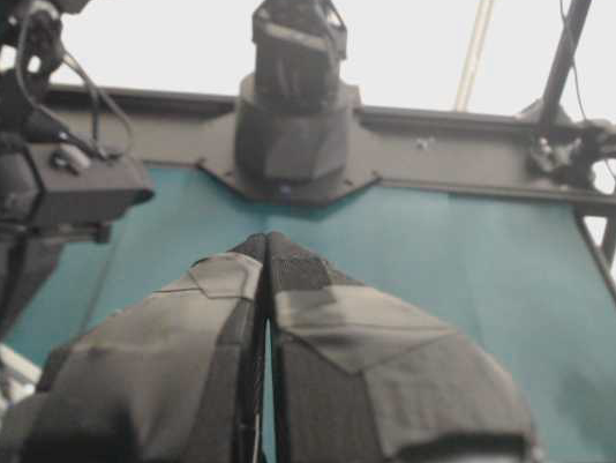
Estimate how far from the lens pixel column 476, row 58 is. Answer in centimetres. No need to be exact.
~149 cm
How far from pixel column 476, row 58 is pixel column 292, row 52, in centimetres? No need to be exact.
~86 cm
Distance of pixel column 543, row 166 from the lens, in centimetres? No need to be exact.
~86 cm
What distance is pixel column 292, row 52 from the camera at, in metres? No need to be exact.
~0.72 m
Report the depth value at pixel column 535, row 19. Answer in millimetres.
~1437 mm
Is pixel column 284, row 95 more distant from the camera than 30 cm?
yes
